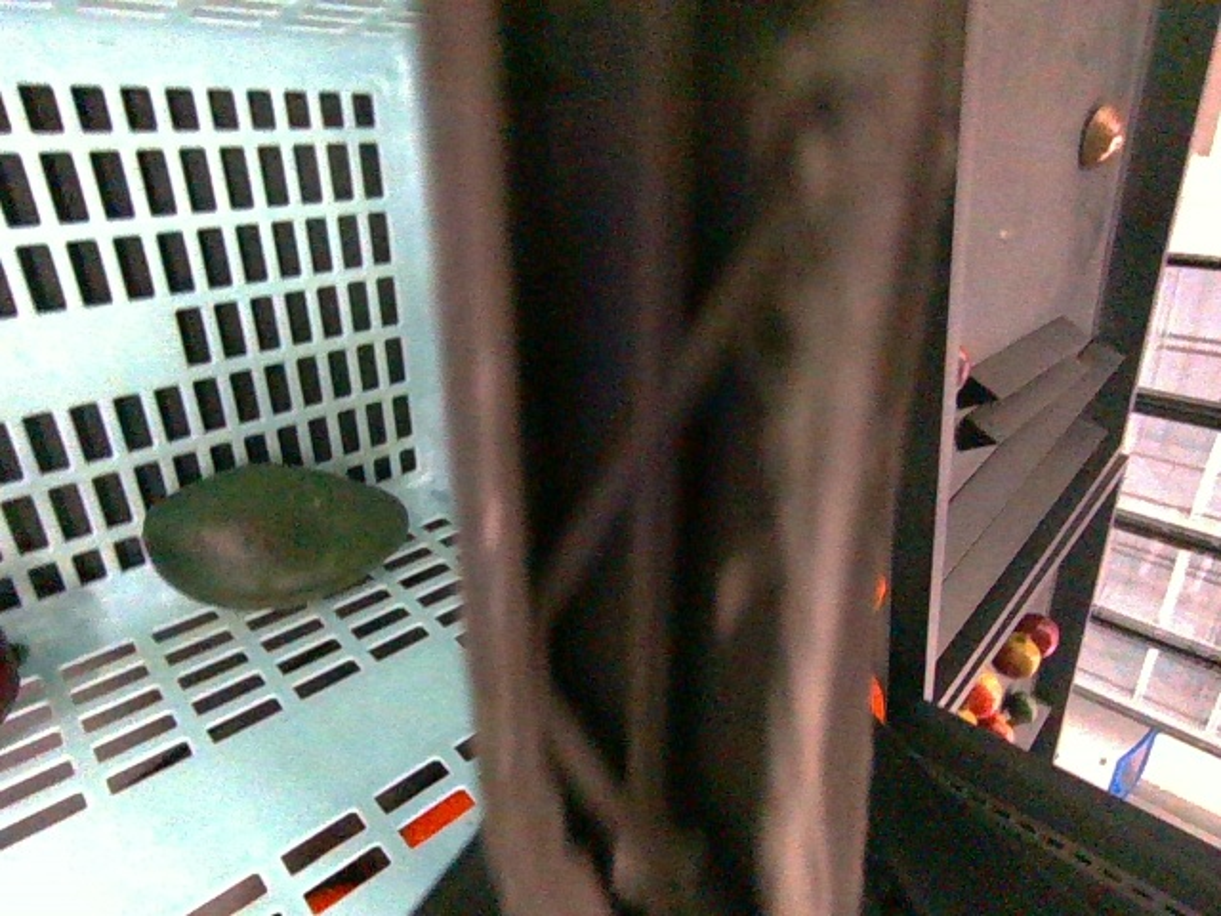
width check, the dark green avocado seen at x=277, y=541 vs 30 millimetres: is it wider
Yes
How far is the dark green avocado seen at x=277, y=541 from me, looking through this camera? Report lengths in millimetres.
283 millimetres
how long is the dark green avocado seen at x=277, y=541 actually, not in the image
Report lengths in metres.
0.099 metres
